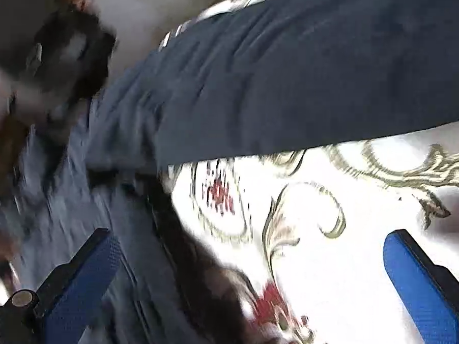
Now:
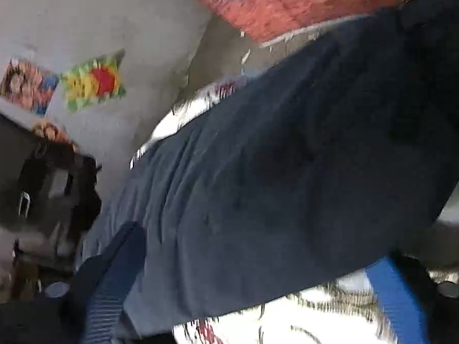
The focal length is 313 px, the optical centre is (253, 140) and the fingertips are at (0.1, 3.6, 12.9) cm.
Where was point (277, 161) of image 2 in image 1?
[374, 30]
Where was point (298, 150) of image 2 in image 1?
[393, 28]
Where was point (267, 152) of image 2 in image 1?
[366, 22]
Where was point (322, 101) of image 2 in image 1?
[422, 3]
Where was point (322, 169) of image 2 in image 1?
[412, 46]
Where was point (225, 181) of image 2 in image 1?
[318, 35]
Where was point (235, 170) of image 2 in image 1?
[331, 28]
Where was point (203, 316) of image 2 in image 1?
[246, 154]
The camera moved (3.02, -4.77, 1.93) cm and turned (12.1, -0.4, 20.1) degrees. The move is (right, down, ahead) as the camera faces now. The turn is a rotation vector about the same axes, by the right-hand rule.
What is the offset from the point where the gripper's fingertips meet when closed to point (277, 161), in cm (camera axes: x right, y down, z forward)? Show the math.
Same point in image 1: (374, 30)
Lens distortion: too large to triangulate
Estimated depth ≈ 12.8 cm
Right of the camera = (x - centre x) * depth / focal length = (277 - 253) * 12.8 / 313 = 1.0 cm
Down from the camera = (y - centre y) * depth / focal length = (161 - 140) * 12.8 / 313 = 0.9 cm
Offset = (right, down, depth) - fingertips = (1.0, 0.9, 12.8) - (0.1, 3.6, 12.9) = (0.9, -2.7, -0.1) cm
Between the fingers? no
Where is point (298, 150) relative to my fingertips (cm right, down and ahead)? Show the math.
Same point in image 1: (393, 28)
Lens distortion: too large to triangulate
Estimated depth ≈ 12.4 cm
Right of the camera = (x - centre x) * depth / focal length = (298 - 253) * 12.4 / 313 = 1.8 cm
Down from the camera = (y - centre y) * depth / focal length = (150 - 140) * 12.4 / 313 = 0.4 cm
Offset = (right, down, depth) - fingertips = (1.8, 0.4, 12.4) - (0.1, 3.6, 12.9) = (1.7, -3.2, -0.5) cm
Between the fingers? no
